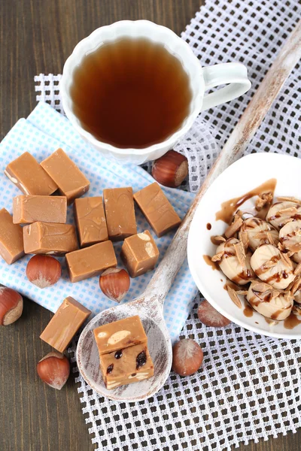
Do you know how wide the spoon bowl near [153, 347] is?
59 mm.
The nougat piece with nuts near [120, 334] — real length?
29 mm.
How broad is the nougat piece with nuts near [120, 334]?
17 mm.
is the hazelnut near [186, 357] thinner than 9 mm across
No.
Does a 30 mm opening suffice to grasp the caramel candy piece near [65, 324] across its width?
Yes.
